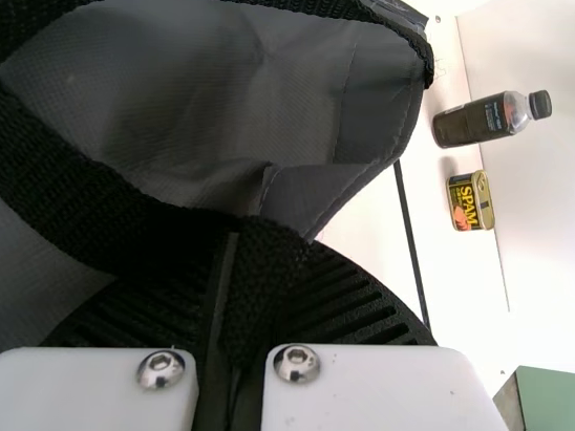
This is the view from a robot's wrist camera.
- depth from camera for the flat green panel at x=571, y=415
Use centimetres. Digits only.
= 228.3
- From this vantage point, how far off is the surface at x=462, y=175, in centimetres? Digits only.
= 67.6
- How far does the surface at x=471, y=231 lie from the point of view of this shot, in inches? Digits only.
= 28.9
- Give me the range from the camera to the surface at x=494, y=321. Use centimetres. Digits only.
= 75.8
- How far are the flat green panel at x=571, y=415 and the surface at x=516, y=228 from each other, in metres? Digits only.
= 2.169
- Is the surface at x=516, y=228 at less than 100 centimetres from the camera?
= yes
